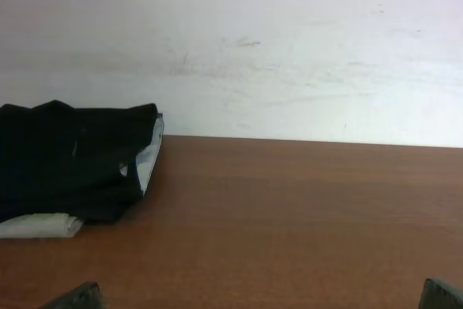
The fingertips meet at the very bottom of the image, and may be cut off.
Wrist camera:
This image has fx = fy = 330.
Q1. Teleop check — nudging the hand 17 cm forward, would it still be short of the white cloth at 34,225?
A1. yes

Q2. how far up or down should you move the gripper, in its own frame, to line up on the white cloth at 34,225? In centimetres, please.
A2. The gripper should go 12.8 cm down.

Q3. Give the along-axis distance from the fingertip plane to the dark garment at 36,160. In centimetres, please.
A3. 31.2 cm in the pointing direction.

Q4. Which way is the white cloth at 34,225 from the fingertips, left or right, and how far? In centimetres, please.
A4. 25.4 cm left, approximately.

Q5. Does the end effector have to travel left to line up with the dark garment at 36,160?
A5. yes

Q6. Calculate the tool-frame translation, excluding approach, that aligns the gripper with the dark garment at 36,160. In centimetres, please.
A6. Go 29.2 cm left and 8.5 cm down.

